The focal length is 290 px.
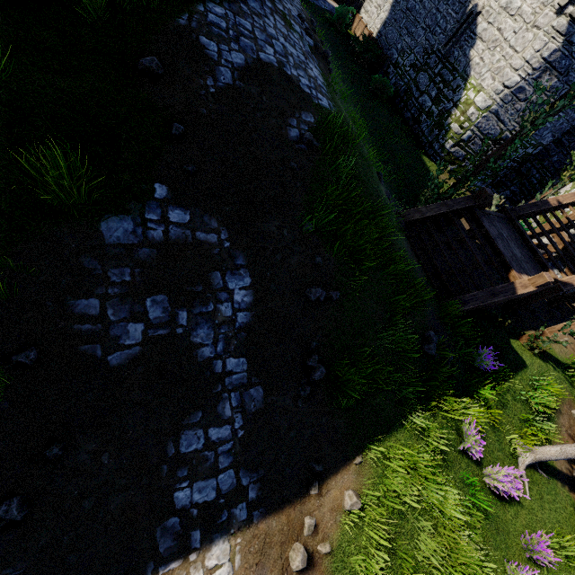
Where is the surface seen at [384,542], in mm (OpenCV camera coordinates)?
(1509, 3980, 4492)

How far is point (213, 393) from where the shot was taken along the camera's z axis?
13.8 ft

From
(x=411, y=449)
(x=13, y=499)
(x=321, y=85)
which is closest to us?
(x=13, y=499)

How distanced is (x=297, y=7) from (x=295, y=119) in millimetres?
6016

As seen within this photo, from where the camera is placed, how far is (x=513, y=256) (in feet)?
29.5

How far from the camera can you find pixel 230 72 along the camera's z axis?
5.44 meters

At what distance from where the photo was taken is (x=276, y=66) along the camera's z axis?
6.15m

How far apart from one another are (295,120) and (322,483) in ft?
22.4

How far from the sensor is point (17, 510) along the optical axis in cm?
307

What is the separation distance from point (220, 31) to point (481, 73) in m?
16.1

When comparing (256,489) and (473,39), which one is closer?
(256,489)

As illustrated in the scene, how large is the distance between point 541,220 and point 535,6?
9.99 metres

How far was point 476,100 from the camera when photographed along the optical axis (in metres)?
15.2

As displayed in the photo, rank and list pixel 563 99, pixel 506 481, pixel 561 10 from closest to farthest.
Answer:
1. pixel 506 481
2. pixel 563 99
3. pixel 561 10

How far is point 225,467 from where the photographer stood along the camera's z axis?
164 inches

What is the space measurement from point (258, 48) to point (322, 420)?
7.45 meters

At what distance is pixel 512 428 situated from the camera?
748 centimetres

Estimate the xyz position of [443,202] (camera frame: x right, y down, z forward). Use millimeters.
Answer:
(4854, -2644, 8953)

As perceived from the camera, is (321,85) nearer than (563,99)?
Yes

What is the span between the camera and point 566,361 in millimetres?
9742

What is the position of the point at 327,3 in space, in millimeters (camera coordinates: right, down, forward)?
(3246, -23088, 23344)

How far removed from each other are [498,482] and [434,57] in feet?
70.1
